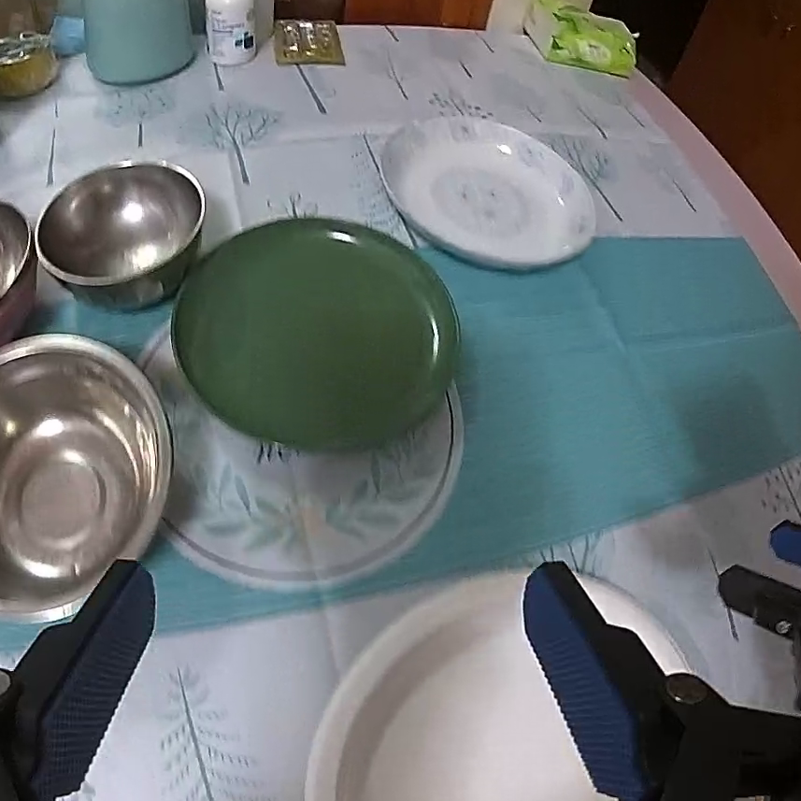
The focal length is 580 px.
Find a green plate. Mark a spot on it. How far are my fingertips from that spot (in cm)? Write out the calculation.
Where the fingertips would meet: pixel (331, 570), depth ≈ 13.1 cm
Green plate: pixel (318, 336), depth ≈ 35.2 cm
Ahead = object depth − fingertip depth = 35.2 − 13.1 = 22.1 cm
Right of the fingertips ≈ -0.9 cm
Down from the fingertips ≈ -8.6 cm
Distance = √(ahead² + right² + down²) = √(22.1² + (-0.9)² + (-8.6)²) = 23.7 cm
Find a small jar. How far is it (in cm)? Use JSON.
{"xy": [230, 3], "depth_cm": 44.1}
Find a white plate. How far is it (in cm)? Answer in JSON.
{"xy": [489, 193], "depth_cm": 42.8}
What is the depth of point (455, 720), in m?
0.263
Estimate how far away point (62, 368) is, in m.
0.291
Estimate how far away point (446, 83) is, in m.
0.518
